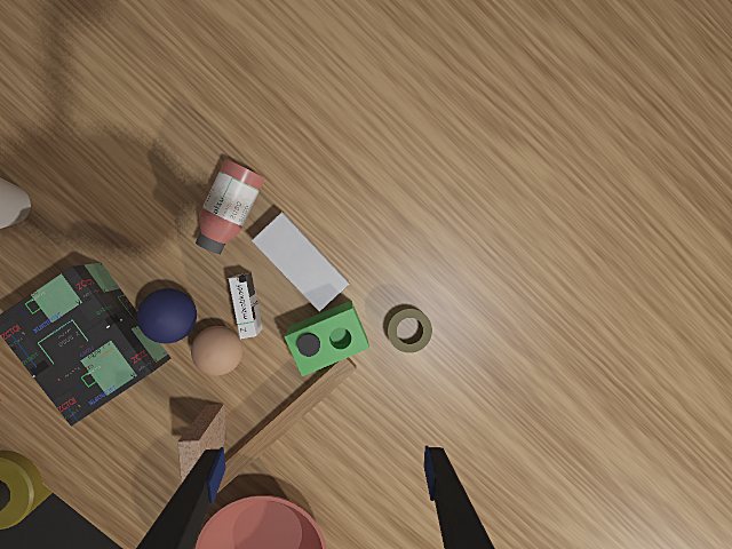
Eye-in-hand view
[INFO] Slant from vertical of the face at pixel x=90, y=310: 90°
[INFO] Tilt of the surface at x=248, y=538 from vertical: 90°
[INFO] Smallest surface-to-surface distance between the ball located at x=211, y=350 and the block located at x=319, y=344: 0.055 m
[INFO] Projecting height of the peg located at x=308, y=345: 0.008 m
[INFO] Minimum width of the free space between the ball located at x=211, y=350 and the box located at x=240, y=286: 0.005 m
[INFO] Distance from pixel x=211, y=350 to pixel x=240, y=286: 0.076 m
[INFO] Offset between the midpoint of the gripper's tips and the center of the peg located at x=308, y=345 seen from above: 0.052 m
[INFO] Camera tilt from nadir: 6°
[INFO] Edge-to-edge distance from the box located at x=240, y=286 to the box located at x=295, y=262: 0.032 m
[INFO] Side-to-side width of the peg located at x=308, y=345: 0.024 m
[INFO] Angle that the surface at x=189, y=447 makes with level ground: 1°
